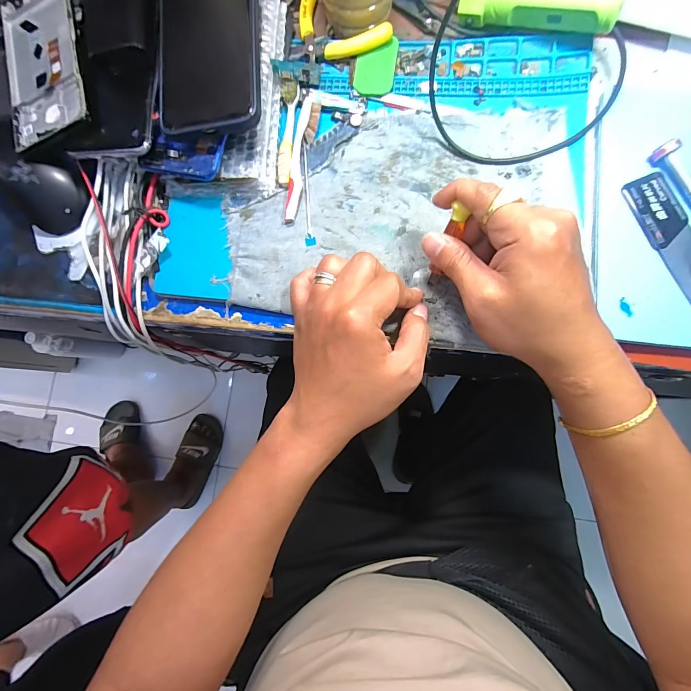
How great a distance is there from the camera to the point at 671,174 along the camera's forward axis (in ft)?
0.866

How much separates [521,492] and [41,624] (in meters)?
1.378

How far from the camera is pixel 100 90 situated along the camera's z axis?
0.285 m

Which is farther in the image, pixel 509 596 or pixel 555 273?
pixel 509 596

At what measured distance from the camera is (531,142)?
28.5 cm

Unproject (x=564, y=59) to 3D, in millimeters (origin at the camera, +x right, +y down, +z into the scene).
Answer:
(182, -238, 288)

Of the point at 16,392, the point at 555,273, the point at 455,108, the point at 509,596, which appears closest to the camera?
the point at 555,273

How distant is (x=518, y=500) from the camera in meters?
0.440

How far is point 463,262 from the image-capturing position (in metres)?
0.234

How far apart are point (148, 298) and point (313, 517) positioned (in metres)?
0.337

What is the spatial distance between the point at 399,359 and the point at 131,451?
117.2 cm

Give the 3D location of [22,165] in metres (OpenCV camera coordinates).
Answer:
(-0.273, -0.152, 0.292)

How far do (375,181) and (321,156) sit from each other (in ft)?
0.173

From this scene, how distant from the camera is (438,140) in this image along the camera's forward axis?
0.295m

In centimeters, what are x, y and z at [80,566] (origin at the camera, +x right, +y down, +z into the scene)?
(-38.6, 32.1, 50.3)

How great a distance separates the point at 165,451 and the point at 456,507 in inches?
38.65

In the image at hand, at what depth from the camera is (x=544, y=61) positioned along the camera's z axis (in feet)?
0.955

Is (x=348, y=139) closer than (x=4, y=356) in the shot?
Yes

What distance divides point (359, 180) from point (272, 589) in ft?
1.537

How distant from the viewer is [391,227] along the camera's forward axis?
0.289 m

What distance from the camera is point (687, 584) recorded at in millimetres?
211

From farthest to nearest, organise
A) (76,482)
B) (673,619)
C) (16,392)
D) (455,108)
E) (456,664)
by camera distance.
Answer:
(16,392) → (76,482) → (455,108) → (456,664) → (673,619)

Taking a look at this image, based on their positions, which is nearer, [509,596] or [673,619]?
[673,619]
